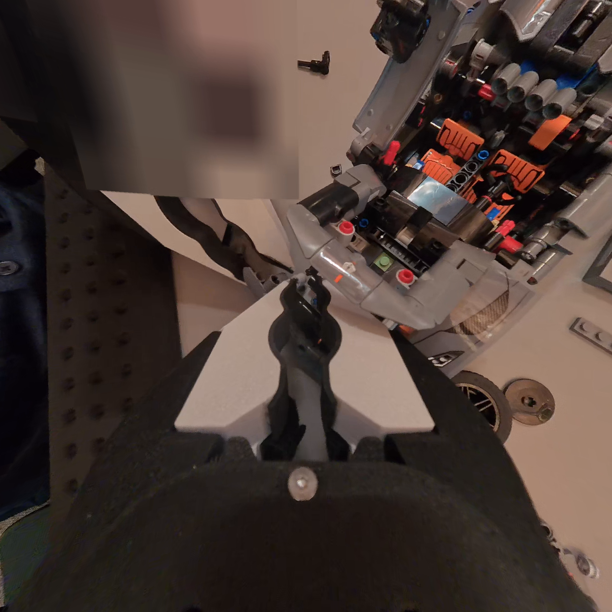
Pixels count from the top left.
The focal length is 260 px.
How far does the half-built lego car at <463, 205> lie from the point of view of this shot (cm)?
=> ~12 cm
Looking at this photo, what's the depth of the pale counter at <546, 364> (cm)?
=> ~14 cm
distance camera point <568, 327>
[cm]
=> ~14 cm
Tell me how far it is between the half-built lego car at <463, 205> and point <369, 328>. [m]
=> ~0.08 m
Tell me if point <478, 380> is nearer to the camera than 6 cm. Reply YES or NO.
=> NO
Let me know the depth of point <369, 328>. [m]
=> ~0.10 m
